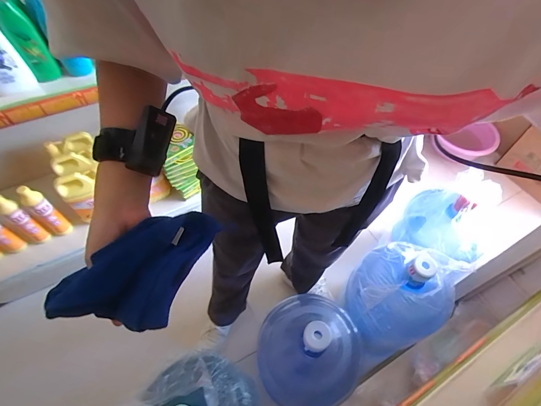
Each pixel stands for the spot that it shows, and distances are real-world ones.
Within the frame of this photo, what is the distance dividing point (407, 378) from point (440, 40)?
835 millimetres

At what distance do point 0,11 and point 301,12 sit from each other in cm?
80.5

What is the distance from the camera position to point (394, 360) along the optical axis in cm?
83.1

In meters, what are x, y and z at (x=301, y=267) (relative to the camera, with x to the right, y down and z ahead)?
(0.095, 0.195, 0.922)

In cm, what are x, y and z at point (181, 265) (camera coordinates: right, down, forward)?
(-9.3, 6.6, 32.9)

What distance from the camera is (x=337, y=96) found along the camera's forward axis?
0.213 meters

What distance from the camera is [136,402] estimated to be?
2.037 ft

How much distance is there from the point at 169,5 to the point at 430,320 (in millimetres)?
808

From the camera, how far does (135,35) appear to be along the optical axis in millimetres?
284

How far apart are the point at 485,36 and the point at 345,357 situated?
672 millimetres

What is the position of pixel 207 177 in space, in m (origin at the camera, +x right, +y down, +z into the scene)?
(-0.093, -0.038, 0.473)

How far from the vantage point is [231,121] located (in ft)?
1.086

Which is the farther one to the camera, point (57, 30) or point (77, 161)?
point (77, 161)

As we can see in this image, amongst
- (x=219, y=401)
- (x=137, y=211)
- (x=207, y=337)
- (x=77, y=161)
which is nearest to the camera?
(x=137, y=211)

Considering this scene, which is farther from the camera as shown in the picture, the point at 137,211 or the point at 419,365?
the point at 419,365

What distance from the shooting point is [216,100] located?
248 mm

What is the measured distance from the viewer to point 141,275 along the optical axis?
33.1 centimetres

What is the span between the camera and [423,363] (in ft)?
2.528

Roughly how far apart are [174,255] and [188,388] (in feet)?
1.430

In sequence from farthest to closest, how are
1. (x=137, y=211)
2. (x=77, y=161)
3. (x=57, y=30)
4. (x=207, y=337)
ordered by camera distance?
(x=77, y=161) → (x=207, y=337) → (x=137, y=211) → (x=57, y=30)

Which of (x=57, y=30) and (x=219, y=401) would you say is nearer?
(x=57, y=30)

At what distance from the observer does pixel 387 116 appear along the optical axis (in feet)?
0.685

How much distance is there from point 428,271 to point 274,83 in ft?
2.067
